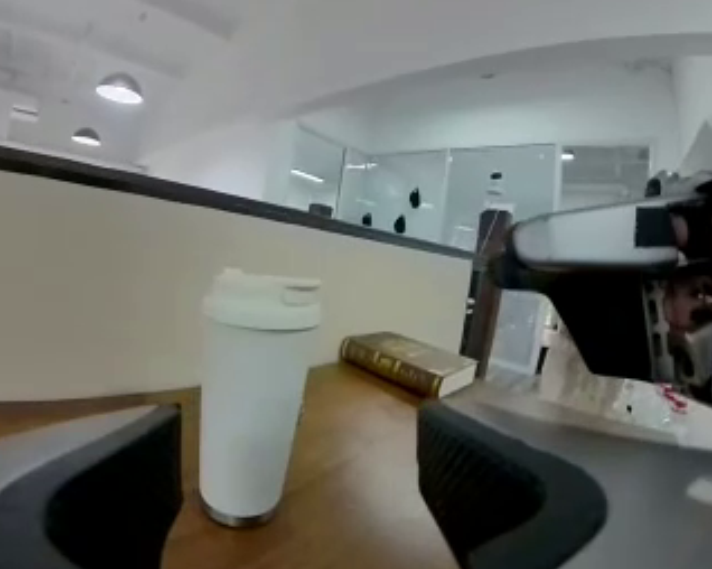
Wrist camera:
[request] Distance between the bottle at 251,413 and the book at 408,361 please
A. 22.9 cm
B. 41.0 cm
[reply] B
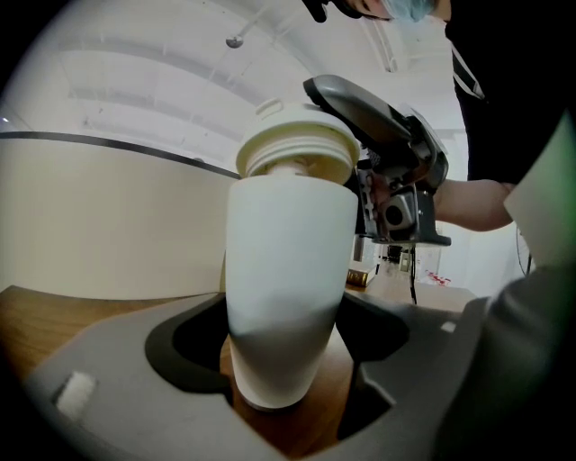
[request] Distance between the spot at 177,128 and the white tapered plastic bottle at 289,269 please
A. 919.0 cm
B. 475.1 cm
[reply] B
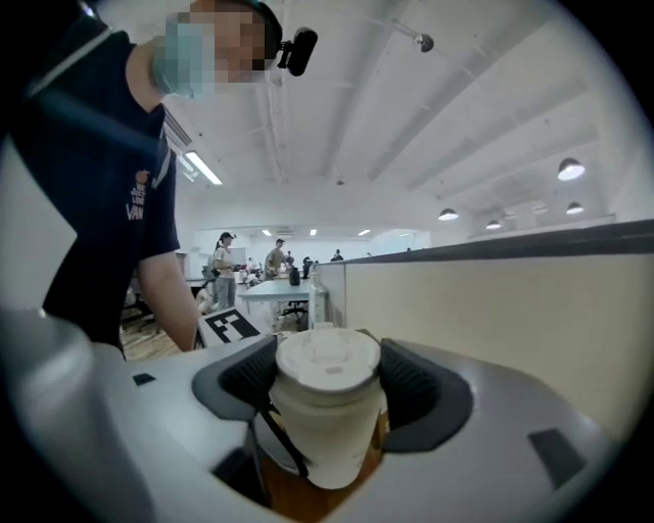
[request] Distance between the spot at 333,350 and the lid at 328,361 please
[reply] 0.8 cm
